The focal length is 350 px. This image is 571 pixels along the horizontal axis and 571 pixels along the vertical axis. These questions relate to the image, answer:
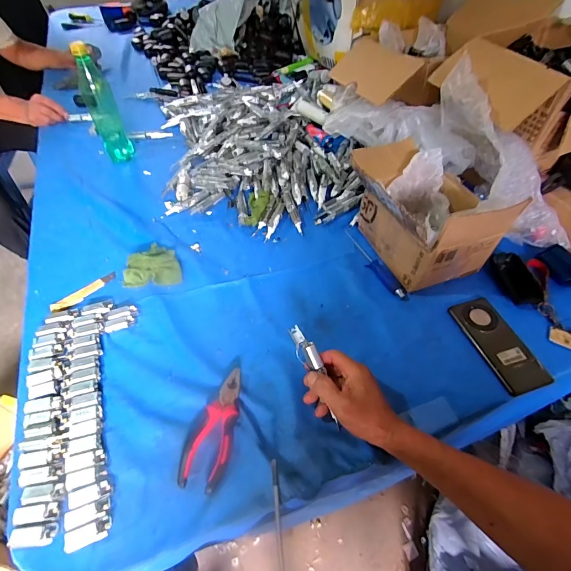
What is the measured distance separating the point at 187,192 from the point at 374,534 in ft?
3.169

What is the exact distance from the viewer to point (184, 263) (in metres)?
0.655

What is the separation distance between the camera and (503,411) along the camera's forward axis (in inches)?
18.92

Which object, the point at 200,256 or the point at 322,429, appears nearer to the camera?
the point at 322,429

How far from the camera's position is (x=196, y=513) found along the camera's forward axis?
1.308 ft

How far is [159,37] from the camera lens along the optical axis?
4.493ft

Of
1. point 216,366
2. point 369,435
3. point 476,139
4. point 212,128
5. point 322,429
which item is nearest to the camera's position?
point 369,435

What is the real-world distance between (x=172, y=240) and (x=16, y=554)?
499 mm

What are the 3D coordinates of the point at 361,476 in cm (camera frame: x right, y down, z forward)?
(14.1, 35.6, 62.6)

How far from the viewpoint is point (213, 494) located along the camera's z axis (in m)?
0.411

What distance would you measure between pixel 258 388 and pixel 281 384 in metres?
0.033

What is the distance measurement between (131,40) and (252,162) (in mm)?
1036

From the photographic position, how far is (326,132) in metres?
0.877

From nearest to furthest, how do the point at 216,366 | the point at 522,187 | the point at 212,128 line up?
the point at 216,366 → the point at 522,187 → the point at 212,128

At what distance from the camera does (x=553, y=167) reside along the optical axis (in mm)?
673

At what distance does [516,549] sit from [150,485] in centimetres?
40.2

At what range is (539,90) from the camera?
0.558m

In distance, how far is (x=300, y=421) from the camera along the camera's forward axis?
1.507 feet

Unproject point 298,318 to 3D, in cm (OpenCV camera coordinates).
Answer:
(2.1, 5.6, 57.7)

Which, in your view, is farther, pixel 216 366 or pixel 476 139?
pixel 476 139

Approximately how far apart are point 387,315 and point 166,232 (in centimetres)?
45.8

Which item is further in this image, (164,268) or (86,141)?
(86,141)

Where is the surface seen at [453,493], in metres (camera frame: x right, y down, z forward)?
(0.181, 0.226, 0.361)
